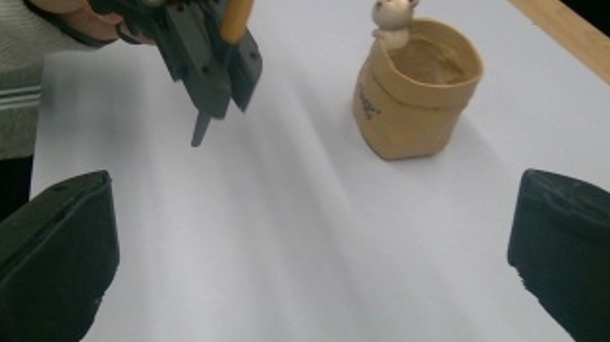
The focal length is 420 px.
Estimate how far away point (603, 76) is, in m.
0.427
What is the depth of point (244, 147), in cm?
31.7
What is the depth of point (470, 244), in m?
0.276
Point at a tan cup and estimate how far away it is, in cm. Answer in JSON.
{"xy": [398, 120], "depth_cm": 28.6}
